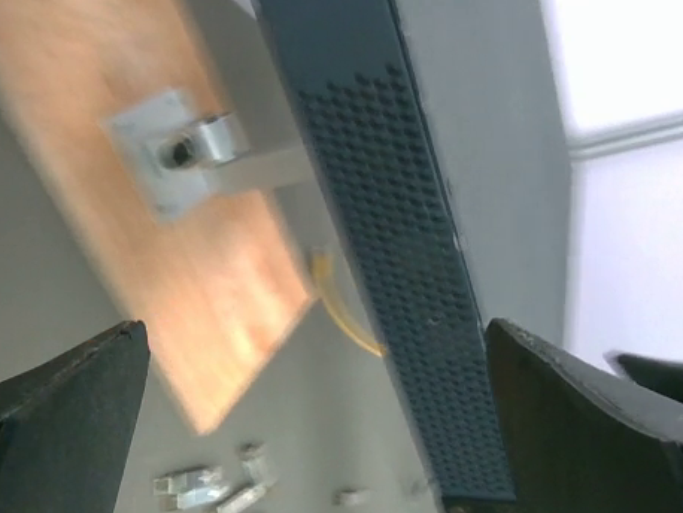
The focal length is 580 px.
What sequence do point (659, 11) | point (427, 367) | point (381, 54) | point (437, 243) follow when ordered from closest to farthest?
point (381, 54)
point (437, 243)
point (427, 367)
point (659, 11)

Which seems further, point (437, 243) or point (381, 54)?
point (437, 243)

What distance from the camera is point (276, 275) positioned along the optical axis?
61.9 cm

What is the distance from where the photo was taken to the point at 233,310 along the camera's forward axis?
55.2 centimetres

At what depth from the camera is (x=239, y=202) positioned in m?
0.585

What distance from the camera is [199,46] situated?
57.5cm

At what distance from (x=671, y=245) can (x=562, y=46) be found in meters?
0.368

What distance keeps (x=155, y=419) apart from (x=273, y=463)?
162 mm

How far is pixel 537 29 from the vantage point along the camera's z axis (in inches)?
18.31

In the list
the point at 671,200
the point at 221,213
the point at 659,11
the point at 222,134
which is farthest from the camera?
the point at 671,200

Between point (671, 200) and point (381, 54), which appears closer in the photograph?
point (381, 54)

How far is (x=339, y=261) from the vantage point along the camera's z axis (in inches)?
29.82

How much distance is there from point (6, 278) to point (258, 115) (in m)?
0.348

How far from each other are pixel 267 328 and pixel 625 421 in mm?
523

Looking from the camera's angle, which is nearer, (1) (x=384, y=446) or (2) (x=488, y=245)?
(2) (x=488, y=245)

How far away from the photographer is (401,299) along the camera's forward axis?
21.6 centimetres

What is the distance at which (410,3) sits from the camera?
17.5cm

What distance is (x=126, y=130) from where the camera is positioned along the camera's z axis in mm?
470

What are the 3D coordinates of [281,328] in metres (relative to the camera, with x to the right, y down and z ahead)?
(-0.064, 0.076, 0.612)

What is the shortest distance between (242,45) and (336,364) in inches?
15.18

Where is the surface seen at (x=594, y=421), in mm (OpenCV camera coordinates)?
(39, 25, 92)

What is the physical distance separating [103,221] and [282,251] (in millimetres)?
231

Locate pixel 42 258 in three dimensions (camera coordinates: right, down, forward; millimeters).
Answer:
(-211, 2, 398)
